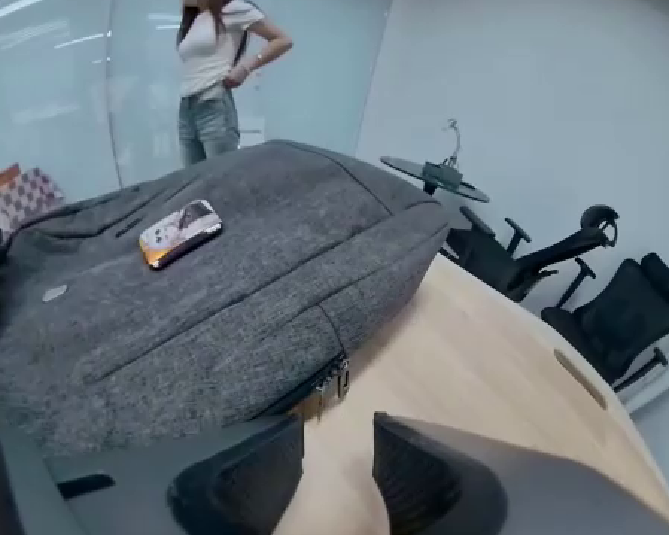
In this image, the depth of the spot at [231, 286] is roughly 0.140 meters.
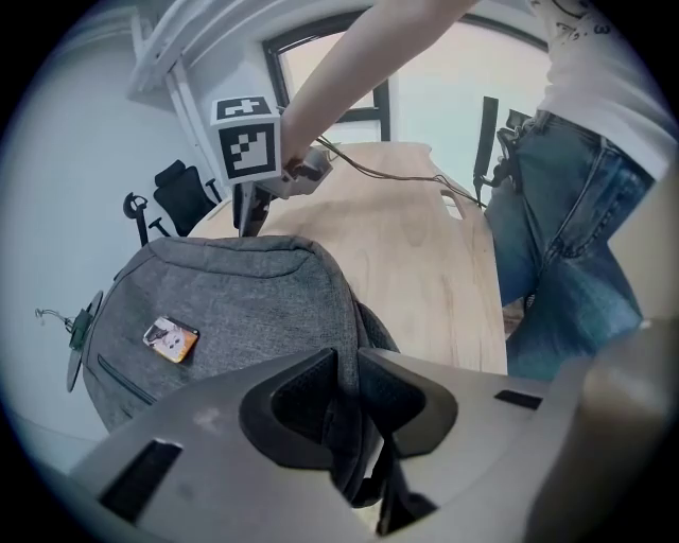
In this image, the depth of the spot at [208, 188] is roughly 1.234 meters.
